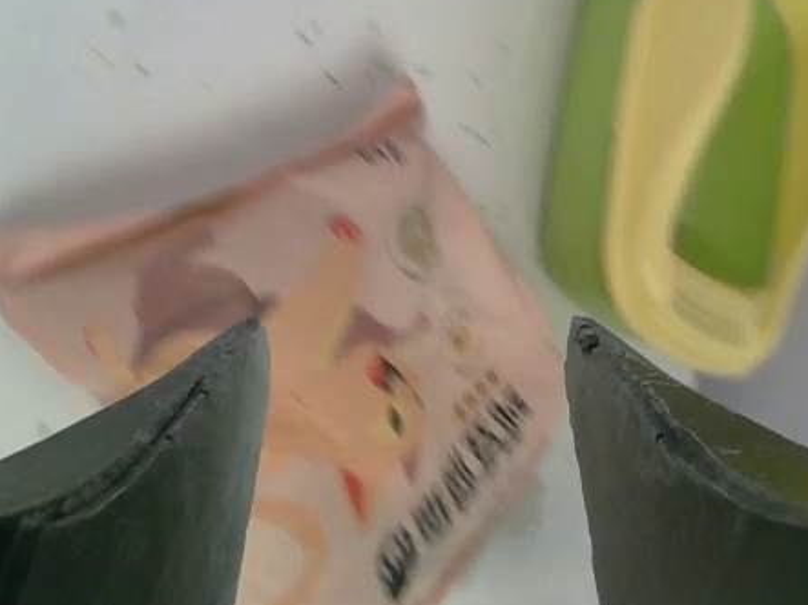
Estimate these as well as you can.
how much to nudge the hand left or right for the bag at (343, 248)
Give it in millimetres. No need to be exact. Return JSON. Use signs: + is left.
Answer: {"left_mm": 41}
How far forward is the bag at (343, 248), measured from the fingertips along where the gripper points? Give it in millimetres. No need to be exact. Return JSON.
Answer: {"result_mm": 177}
